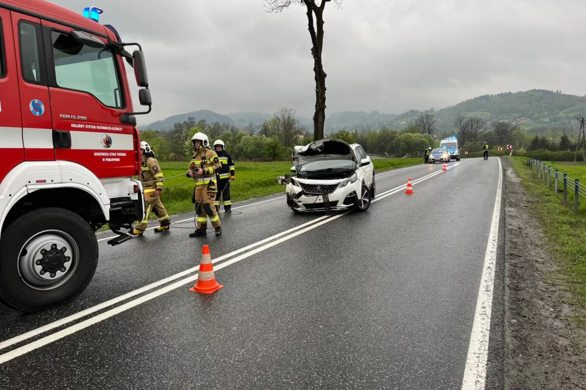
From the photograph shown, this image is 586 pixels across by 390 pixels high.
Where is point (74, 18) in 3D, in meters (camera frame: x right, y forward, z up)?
(-2.52, 4.41, 2.05)

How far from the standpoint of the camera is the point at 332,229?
785 centimetres

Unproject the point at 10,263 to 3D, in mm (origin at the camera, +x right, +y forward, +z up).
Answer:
(-2655, 3580, -645)

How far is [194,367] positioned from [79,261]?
2.11 meters

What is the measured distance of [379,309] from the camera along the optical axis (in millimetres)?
3922

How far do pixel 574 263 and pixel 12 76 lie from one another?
23.9 ft

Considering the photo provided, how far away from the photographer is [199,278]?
4488 millimetres

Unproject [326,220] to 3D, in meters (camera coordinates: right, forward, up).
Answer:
(0.78, 8.75, -0.59)

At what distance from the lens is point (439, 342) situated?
10.7 feet

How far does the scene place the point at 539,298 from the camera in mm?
4305

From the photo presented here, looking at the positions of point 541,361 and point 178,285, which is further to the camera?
point 178,285

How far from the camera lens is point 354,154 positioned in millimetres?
10195

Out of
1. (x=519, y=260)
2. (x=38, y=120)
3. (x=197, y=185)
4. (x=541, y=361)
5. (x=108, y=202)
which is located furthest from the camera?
(x=197, y=185)

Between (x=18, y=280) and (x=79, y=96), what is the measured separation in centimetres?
203

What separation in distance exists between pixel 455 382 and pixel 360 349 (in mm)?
749

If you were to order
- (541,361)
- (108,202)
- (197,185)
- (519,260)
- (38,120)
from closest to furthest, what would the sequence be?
1. (541,361)
2. (38,120)
3. (108,202)
4. (519,260)
5. (197,185)

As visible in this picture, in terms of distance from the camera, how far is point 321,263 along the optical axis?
5.51m

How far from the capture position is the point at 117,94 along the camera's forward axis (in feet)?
15.8

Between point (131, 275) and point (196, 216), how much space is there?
9.56 feet

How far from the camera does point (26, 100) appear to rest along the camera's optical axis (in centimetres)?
370

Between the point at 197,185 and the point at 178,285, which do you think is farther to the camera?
the point at 197,185

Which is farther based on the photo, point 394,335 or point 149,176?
point 149,176

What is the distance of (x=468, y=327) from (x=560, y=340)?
2.47 feet
